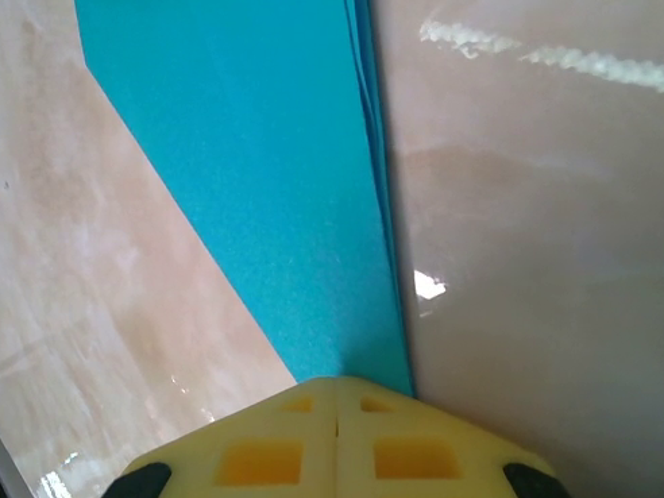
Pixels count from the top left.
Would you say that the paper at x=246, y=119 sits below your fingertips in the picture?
no
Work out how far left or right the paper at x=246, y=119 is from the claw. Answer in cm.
1.7 cm left
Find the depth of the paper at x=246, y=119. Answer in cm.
roughly 9.2 cm
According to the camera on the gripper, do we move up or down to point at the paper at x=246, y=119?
up
